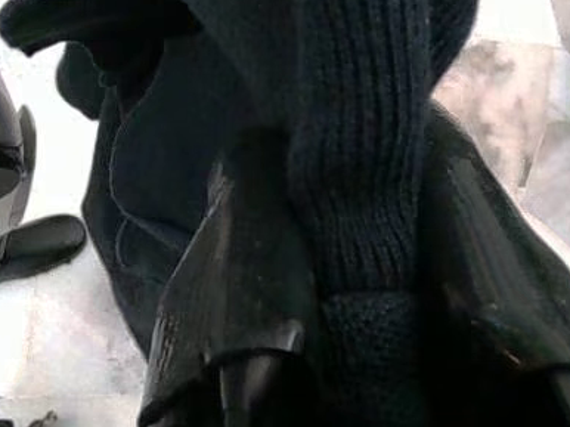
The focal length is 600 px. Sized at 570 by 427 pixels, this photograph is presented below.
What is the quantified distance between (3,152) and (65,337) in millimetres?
349

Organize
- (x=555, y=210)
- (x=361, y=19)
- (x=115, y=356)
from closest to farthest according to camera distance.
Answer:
(x=361, y=19), (x=115, y=356), (x=555, y=210)

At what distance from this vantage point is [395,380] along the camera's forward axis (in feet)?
0.208

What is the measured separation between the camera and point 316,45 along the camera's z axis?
60 millimetres

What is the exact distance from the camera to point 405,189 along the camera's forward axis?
64 millimetres

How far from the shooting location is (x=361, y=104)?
0.059m

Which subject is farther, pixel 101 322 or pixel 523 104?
pixel 523 104

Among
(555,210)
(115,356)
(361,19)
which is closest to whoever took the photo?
(361,19)

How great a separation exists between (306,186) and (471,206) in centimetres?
1.8

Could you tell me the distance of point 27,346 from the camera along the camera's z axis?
0.698 m

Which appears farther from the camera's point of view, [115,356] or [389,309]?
[115,356]

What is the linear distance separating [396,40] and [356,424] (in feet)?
0.129

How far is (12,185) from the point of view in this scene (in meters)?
0.456

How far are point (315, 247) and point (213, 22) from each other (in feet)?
0.112

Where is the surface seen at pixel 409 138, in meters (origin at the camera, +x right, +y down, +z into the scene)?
(0.013, -0.008, 0.061)

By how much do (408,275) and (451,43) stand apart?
0.085ft

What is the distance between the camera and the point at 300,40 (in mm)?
61

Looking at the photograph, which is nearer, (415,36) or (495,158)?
(415,36)

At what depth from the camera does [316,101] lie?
0.061 meters

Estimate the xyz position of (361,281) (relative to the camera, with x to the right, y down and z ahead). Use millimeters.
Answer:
(8, 7, 64)

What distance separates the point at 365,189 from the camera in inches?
2.48

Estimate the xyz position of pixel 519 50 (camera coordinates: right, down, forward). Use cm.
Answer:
(40.3, -28.0, 102.3)
